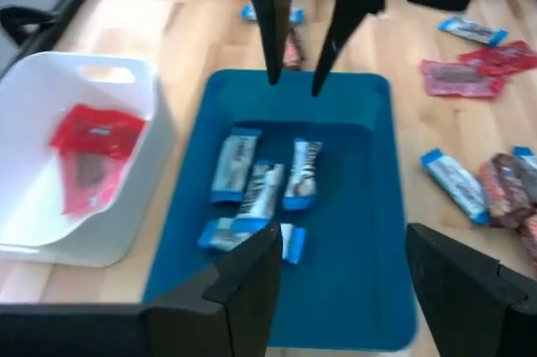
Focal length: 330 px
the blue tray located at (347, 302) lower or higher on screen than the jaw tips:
lower
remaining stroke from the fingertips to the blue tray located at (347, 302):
13.0 centimetres
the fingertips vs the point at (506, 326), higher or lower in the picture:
higher
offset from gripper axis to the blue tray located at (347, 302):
right by 1.7 centimetres / down by 13.9 centimetres
